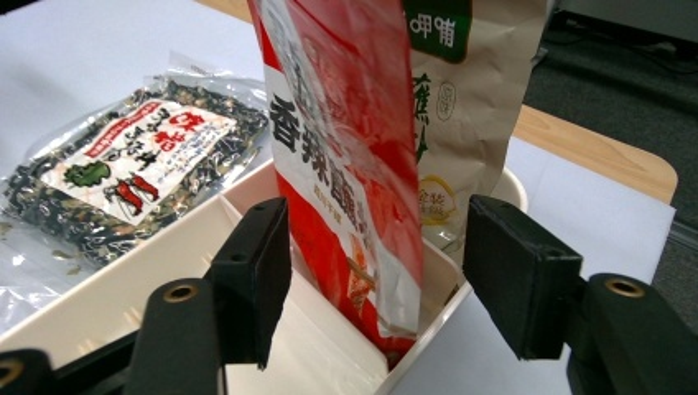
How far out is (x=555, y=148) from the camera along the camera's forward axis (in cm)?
31.7

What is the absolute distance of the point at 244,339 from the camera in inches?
2.86

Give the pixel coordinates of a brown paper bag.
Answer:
(468, 124)

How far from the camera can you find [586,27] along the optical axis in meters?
1.664

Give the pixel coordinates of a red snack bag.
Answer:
(346, 165)

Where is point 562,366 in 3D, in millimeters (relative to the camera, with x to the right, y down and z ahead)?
(120, 95, 199)

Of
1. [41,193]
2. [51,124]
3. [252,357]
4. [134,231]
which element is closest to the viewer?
[252,357]

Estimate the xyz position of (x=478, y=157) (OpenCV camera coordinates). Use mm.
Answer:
(56, -17, 153)

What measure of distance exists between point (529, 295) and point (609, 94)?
5.643 feet

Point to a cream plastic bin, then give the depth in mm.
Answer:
[124,280], 189 mm

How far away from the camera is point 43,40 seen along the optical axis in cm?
44.4

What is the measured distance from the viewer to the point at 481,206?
9.3 centimetres

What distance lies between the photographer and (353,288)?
0.159m

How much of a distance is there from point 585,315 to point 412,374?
0.503 ft

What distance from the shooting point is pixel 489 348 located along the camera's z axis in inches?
8.08

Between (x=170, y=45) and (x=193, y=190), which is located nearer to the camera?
(x=193, y=190)

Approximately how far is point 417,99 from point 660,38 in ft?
6.524

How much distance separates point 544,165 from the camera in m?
0.291

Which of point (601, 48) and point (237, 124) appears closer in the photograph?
point (237, 124)

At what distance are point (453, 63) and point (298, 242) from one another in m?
0.123
